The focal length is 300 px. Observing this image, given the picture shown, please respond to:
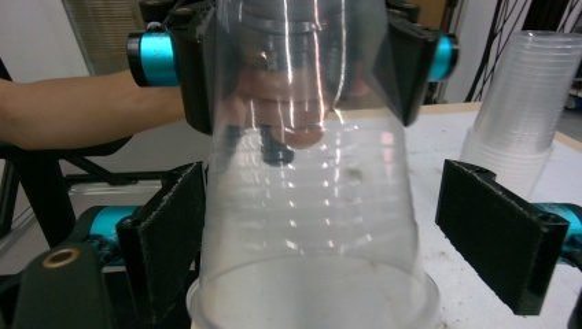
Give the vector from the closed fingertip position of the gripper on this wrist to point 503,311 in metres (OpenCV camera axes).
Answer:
(0.155, 0.108, 0.116)

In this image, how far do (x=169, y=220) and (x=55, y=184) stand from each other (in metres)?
0.534

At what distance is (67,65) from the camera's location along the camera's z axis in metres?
2.013

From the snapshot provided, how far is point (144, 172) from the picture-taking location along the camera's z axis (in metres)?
1.669

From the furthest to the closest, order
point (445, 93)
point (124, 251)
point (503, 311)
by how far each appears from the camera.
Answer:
point (445, 93) → point (503, 311) → point (124, 251)

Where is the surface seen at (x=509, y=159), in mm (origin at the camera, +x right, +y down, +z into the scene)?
(194, -4, 262)

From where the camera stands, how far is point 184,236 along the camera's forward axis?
0.267ft

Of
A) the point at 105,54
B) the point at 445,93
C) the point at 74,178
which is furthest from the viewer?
the point at 105,54

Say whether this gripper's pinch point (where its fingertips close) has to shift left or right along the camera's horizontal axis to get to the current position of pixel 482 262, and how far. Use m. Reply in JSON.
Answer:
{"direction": "right", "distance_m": 0.043}

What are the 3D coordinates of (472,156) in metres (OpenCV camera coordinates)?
(0.177, -0.007, 0.288)

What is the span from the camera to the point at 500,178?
0.275 metres

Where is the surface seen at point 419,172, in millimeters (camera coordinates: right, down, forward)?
(170, 11, 394)

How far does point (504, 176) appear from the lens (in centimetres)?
27.1

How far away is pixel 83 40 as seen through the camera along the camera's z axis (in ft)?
6.465

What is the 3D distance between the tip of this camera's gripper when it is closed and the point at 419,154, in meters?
0.367

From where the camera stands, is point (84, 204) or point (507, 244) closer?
point (507, 244)

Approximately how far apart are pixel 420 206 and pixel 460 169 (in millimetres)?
268

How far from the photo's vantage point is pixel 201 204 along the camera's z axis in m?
0.094

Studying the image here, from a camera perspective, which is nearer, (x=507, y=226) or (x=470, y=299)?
(x=507, y=226)

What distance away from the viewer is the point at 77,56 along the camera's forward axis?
2005 mm

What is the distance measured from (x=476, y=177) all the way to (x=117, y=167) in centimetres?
203.9

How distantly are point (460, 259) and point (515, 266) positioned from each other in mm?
236

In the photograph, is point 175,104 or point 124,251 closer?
point 124,251

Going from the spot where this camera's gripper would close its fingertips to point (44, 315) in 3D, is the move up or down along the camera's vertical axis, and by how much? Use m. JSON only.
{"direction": "down", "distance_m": 0.016}

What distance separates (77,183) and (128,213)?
1.911 m

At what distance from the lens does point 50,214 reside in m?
0.499

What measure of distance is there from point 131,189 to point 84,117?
56.49 inches
